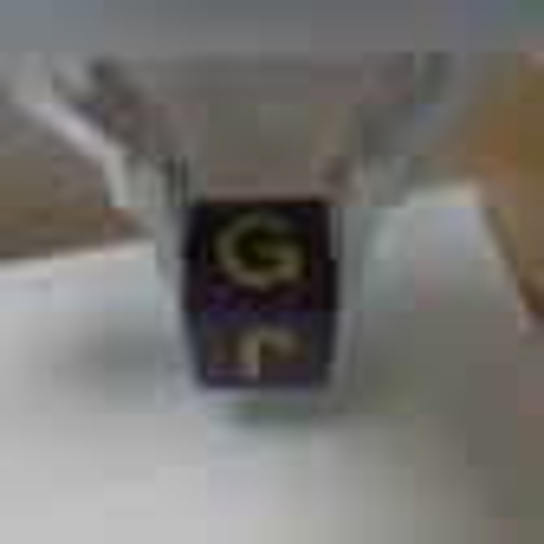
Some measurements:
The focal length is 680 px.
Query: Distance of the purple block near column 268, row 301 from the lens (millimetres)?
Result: 178 mm
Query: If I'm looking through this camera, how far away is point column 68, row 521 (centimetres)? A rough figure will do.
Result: 19 cm
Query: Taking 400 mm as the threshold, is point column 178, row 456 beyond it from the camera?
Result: No
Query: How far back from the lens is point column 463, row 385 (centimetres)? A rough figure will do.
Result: 21 cm
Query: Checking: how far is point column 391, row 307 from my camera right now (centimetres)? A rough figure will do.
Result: 23 cm
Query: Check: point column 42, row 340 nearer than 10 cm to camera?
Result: No
